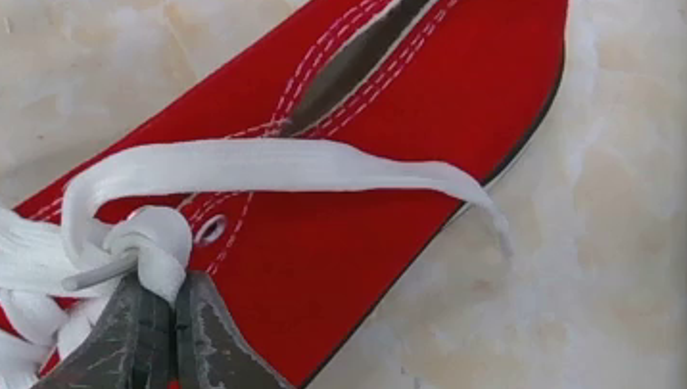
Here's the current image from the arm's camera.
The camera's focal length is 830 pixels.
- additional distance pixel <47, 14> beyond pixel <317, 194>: 35 millimeters.
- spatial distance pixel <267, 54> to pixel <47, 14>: 82 millimeters.
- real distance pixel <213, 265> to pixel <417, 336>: 71 millimeters.
